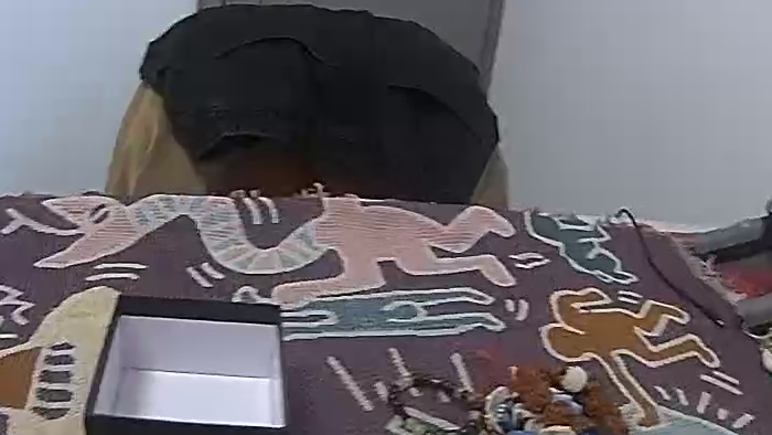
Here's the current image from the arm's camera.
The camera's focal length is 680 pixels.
What would the black garment located at [393, 117] measure tip to tip? (Unit: centimeters) Round it. Leave out the unit.
48

i need the depth for the black box located at [178, 371]
(Unit: centimeters) Round it. Leave out the unit.
44

Can you estimate how far the black garment located at [393, 117] is from the black box located at [178, 371]? (Unit: centimeters) Round it. Leave out the unit.
52

